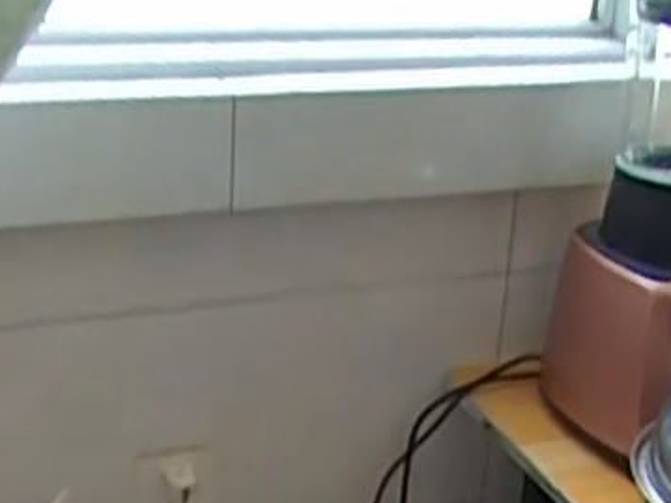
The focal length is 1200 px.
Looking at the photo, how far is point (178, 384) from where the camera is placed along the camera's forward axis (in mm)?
1268

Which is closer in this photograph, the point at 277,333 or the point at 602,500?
the point at 602,500

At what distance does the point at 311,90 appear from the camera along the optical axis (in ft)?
3.892

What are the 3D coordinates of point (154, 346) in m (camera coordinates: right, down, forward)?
(-0.185, 0.097, 1.223)

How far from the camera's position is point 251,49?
3.920 feet

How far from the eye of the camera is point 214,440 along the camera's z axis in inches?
52.18

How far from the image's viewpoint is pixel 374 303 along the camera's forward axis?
1292 millimetres

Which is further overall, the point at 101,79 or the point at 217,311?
the point at 217,311

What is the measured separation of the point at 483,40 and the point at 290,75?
0.219 meters

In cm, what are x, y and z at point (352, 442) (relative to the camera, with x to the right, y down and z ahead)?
(2.0, 22.3, 139.3)

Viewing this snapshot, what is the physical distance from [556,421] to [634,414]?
81 mm

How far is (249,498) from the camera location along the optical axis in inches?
53.65

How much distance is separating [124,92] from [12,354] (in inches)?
11.21

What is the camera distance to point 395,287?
1284 mm

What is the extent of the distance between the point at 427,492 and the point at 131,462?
0.338 m

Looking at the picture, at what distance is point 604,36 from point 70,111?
55.4cm

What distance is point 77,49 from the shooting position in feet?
3.518

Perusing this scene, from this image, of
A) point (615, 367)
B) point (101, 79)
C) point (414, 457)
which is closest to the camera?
point (101, 79)

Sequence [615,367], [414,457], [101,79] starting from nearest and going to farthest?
[101,79] < [615,367] < [414,457]

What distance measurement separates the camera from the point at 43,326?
3.804 ft

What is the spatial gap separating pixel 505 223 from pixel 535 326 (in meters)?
0.147

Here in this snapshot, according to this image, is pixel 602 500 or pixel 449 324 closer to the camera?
pixel 602 500

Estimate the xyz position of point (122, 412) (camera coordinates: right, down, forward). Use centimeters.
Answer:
(-22.7, 17.1, 127.1)
